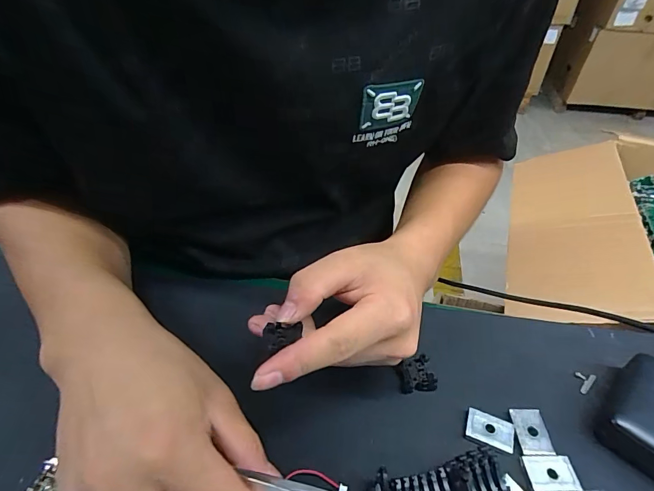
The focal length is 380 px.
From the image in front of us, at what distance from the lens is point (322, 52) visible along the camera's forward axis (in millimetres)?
226

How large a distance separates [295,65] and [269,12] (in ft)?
0.098

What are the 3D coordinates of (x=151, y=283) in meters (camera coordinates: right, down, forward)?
(-0.142, 0.031, 0.311)

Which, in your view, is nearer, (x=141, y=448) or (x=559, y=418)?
(x=141, y=448)

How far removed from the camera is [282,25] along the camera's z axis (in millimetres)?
211

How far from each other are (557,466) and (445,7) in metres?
0.283

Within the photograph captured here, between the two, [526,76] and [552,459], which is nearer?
[552,459]

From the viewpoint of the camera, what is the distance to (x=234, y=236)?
1.093 feet

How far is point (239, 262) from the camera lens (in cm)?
34.5

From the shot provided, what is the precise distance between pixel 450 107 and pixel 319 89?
0.112m

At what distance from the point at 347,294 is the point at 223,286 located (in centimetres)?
15.2

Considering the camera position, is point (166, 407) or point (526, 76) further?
point (526, 76)

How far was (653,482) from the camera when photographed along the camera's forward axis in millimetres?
228

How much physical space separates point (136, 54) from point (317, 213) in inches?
7.07

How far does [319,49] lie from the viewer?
0.224 metres

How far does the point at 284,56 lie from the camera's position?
220 mm

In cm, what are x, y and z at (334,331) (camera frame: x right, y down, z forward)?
(0.4, 4.4, 19.4)

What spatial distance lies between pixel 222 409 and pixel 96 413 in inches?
2.29

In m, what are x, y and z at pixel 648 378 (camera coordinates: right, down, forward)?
(0.210, 0.087, 0.250)

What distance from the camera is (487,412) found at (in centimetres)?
25.3

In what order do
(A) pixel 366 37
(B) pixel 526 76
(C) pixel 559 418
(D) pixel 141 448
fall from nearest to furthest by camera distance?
1. (D) pixel 141 448
2. (A) pixel 366 37
3. (C) pixel 559 418
4. (B) pixel 526 76

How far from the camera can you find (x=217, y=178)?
28.7cm

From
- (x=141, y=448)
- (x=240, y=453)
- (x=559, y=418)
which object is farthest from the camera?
(x=559, y=418)
